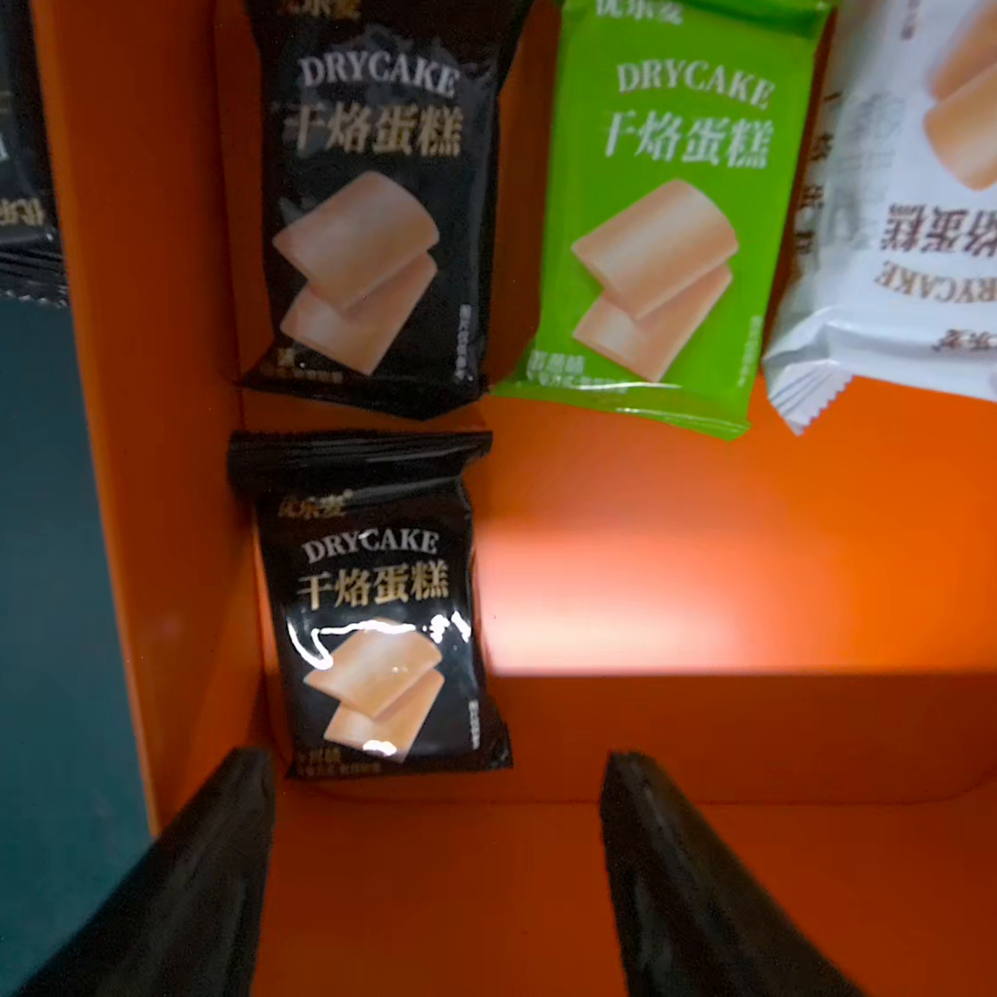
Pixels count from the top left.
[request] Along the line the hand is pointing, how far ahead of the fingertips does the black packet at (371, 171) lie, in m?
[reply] 0.052
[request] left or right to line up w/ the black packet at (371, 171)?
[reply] left
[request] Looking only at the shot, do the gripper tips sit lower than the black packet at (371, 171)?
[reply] yes
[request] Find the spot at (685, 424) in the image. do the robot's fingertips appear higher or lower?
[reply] lower
